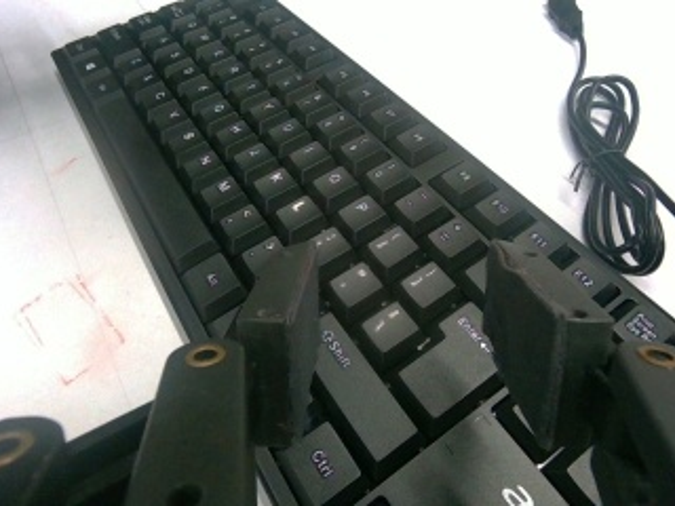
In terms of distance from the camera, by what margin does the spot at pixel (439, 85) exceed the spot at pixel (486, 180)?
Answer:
The depth offset of the spot at pixel (439, 85) relative to the spot at pixel (486, 180) is 7.4 cm.
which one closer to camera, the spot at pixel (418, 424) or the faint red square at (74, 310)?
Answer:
Of the spot at pixel (418, 424) and the faint red square at (74, 310), the lower depth value goes to the spot at pixel (418, 424).
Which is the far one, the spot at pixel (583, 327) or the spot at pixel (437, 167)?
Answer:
Of the spot at pixel (583, 327) and the spot at pixel (437, 167), the one with the larger depth is the spot at pixel (437, 167).
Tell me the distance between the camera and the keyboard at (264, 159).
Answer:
The keyboard at (264, 159) appears at a camera distance of 19.0 cm.
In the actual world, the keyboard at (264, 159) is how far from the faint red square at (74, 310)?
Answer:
A string stretched from the keyboard at (264, 159) to the faint red square at (74, 310) would measure 9.4 cm.
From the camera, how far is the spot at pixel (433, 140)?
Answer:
Seen from the camera, the spot at pixel (433, 140) lies at a depth of 18.6 cm.
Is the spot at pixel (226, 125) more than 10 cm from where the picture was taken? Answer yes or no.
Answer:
yes
